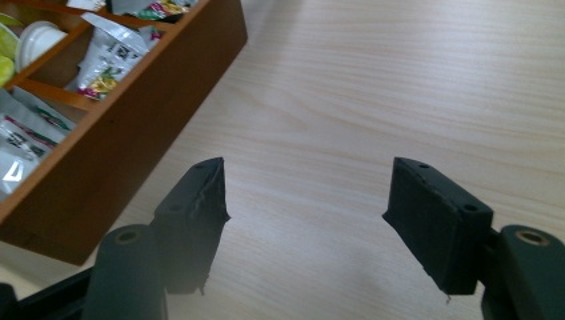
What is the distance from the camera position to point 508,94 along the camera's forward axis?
183 mm

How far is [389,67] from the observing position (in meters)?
0.206

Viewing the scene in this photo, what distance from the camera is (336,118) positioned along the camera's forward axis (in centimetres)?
18.5

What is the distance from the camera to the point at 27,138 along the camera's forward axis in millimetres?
142

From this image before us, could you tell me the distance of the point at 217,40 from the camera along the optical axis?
7.79 inches

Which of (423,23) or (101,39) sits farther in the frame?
(423,23)

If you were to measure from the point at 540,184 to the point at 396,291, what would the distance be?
0.319 ft

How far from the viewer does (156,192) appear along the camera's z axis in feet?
0.548

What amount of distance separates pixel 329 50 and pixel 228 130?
0.336 ft

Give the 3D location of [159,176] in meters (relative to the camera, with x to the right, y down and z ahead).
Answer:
(-0.073, 0.010, 0.173)

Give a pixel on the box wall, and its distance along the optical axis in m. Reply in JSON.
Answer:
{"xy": [127, 140], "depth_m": 0.149}

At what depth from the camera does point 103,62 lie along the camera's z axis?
0.565 feet

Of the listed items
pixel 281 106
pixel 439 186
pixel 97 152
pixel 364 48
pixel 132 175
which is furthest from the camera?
pixel 364 48

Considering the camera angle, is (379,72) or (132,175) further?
(379,72)

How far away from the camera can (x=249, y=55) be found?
8.92 inches

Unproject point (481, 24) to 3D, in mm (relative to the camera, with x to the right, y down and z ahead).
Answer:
(154, -104, 222)

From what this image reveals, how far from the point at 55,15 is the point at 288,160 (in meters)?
0.186

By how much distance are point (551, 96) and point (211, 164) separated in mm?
212
